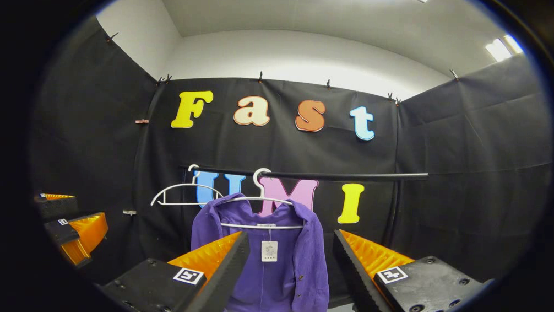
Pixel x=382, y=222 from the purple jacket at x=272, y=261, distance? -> 0.868 m
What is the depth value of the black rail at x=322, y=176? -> 0.388 m
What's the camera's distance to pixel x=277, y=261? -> 0.452 m
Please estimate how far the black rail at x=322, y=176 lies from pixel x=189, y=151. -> 0.895 m
